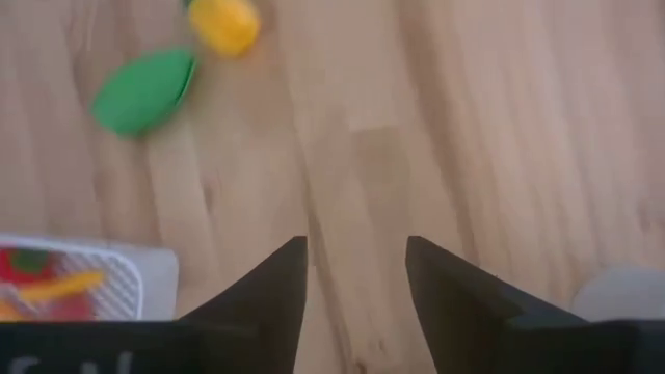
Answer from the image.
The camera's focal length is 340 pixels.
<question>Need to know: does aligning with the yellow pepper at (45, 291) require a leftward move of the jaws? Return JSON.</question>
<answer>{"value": true}</answer>
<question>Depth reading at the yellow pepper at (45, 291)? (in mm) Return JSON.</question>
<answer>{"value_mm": 267}</answer>
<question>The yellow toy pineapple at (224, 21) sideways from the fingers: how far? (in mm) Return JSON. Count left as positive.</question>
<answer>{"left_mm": 93}</answer>
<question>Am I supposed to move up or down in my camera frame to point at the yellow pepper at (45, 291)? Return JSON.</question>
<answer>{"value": "down"}</answer>
